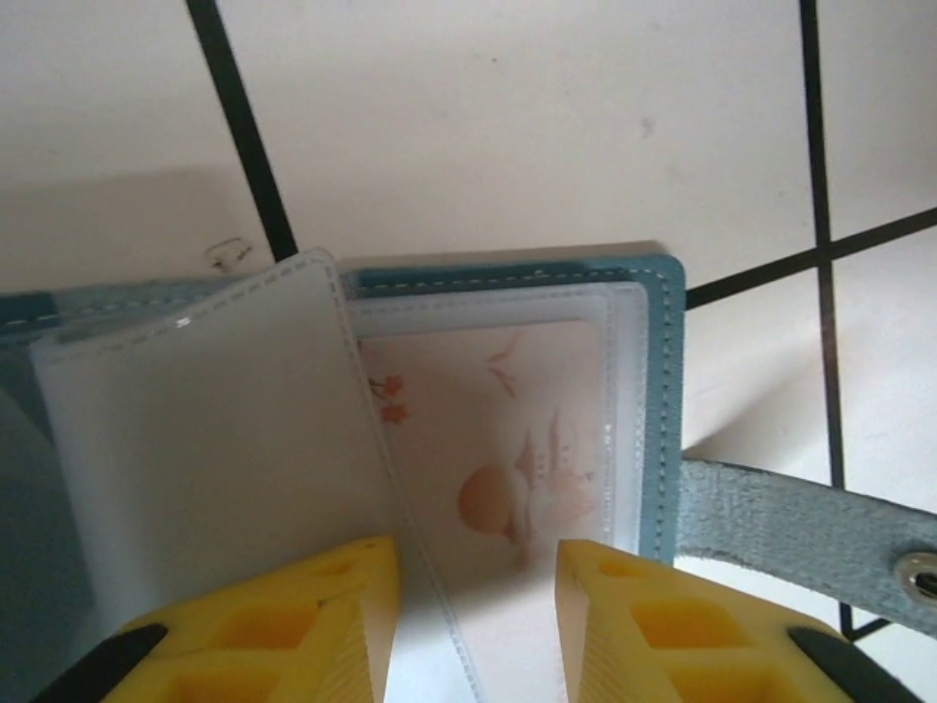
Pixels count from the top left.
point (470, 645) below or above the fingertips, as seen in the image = below
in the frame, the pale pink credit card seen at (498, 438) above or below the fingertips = above
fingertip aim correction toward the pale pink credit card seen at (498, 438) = right 0.2 inches / up 0.7 inches
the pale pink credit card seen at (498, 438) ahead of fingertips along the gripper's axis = 0.5 inches
